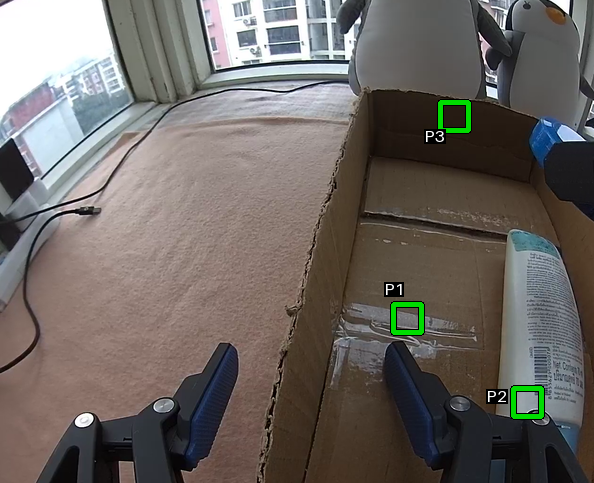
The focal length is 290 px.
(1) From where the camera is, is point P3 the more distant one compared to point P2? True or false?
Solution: True
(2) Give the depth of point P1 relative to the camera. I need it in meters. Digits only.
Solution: 0.132
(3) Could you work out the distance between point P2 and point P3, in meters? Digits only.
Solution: 0.203
